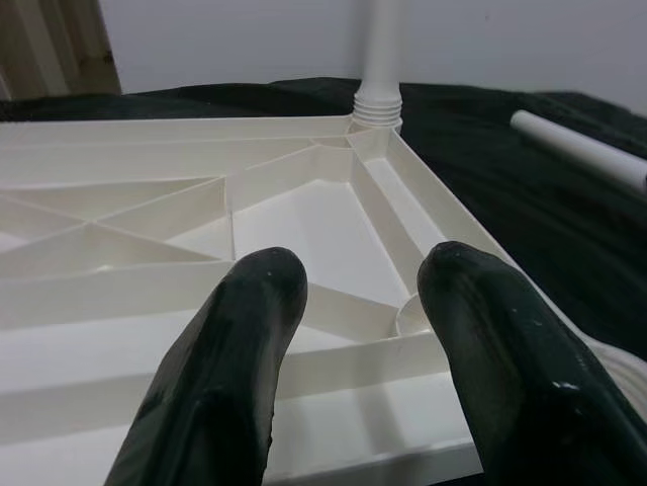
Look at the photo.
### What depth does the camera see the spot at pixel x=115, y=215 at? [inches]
Approx. 10.2 inches.

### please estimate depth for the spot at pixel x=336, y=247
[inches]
Approx. 11.5 inches.

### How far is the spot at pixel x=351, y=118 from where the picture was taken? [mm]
Approx. 414 millimetres.

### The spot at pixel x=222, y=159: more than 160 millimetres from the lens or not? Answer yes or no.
Yes.

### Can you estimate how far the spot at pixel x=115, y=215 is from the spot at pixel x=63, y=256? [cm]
Approx. 3.8 centimetres.

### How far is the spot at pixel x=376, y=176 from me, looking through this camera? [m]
Approx. 0.359 metres.

